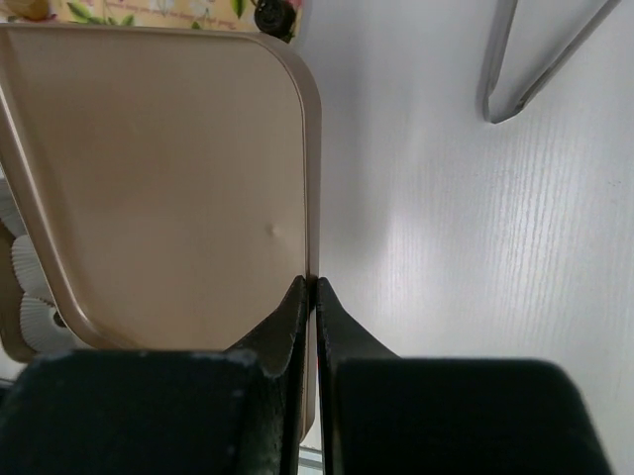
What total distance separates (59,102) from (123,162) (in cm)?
4.3

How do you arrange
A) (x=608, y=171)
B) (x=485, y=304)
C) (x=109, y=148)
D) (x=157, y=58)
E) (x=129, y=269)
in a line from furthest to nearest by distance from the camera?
(x=485, y=304) → (x=608, y=171) → (x=129, y=269) → (x=109, y=148) → (x=157, y=58)

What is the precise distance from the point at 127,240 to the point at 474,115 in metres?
0.235

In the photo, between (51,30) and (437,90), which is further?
(437,90)

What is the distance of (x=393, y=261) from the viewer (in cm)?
30.9

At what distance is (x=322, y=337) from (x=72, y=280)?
21.6 centimetres

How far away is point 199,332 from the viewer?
215 millimetres

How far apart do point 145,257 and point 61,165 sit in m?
0.065

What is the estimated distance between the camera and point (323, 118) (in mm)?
297

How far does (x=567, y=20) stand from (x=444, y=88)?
0.263ft

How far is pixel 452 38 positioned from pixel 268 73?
176 mm

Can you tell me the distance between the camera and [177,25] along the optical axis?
1.007ft

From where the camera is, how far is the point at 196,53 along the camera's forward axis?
5.93 inches

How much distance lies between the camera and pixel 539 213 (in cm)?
27.1

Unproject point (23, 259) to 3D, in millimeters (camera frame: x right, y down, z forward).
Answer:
(-304, 23, 395)

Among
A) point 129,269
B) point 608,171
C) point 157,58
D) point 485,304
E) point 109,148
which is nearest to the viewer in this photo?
point 157,58

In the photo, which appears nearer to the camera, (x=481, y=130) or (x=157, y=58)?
(x=157, y=58)

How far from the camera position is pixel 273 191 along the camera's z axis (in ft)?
0.524

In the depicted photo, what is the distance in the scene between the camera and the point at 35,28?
175mm

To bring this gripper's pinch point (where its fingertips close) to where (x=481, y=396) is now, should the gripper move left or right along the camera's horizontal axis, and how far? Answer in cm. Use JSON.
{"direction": "right", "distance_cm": 1.6}

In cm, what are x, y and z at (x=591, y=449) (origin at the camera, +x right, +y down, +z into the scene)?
(2.1, 1.7, 3.0)

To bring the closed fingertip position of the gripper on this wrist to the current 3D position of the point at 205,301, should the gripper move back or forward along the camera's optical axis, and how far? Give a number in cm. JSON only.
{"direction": "forward", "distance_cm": 5.3}

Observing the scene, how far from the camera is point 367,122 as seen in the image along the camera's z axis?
11.35 inches

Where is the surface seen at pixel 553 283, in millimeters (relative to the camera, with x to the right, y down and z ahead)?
(170, 34, 279)

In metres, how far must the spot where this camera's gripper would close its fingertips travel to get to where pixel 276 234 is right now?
0.031

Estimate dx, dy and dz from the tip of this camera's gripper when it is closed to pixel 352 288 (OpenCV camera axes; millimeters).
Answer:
(31, 25, 175)

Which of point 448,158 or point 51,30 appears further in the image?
point 448,158
